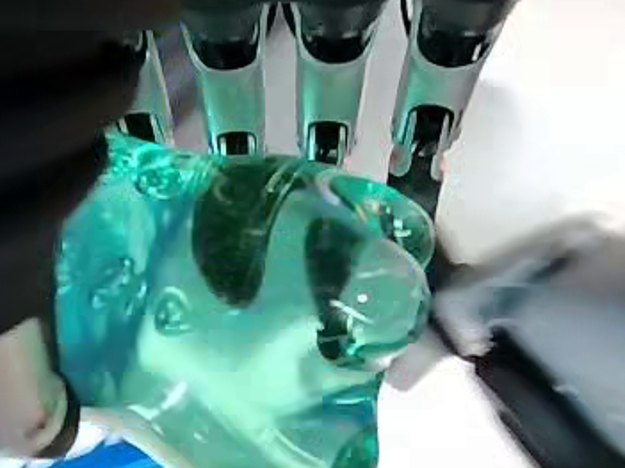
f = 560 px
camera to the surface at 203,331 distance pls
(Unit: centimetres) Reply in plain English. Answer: In this image, the depth of the surface at 203,331 is roughly 9.5 centimetres.
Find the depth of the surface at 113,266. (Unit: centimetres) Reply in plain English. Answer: The z-distance from the camera to the surface at 113,266 is 9.9 centimetres.
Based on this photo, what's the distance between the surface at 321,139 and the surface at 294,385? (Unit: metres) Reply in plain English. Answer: A straight line from the surface at 321,139 to the surface at 294,385 would be 0.098 metres long.
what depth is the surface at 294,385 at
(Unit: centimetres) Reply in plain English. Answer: In camera coordinates, the surface at 294,385 has a depth of 9.6 centimetres.
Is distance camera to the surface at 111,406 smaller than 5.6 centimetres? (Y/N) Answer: N
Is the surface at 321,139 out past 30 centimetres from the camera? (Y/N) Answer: N
